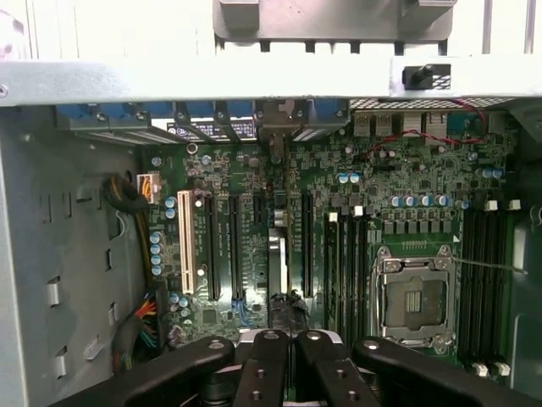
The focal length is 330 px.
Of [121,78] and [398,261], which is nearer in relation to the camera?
[121,78]

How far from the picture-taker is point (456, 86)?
0.435 ft

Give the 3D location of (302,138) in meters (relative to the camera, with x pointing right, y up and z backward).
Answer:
(0.024, 0.050, -0.244)

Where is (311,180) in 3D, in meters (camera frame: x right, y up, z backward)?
(0.035, 0.023, -0.285)

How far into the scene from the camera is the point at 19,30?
0.17 metres

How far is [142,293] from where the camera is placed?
27.9 centimetres

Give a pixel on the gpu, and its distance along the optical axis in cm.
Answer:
(276,255), 22.7 cm

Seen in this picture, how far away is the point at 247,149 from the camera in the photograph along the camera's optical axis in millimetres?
280

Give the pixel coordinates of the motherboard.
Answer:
(373,170)

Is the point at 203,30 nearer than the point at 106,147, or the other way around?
the point at 106,147

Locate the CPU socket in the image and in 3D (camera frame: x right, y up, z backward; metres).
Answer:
(414, 302), at (0.129, -0.085, -0.297)

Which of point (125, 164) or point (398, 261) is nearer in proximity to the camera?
point (125, 164)

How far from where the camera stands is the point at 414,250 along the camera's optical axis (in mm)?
293

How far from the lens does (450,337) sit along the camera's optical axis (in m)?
0.30

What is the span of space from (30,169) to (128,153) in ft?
0.37

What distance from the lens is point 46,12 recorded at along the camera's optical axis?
0.28 meters

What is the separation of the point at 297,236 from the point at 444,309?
150 millimetres

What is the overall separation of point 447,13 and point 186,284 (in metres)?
0.32

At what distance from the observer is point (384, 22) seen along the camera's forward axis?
0.943ft

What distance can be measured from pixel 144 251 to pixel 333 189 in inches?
6.65
